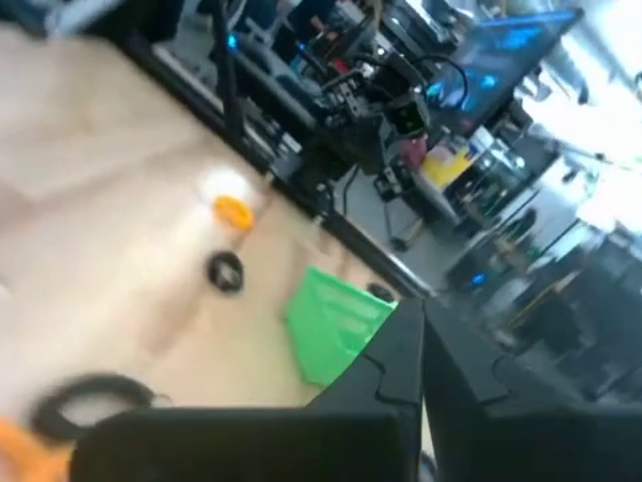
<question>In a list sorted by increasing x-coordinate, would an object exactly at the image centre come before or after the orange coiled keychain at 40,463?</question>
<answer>After</answer>
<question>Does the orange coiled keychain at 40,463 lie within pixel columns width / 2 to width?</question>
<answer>No</answer>
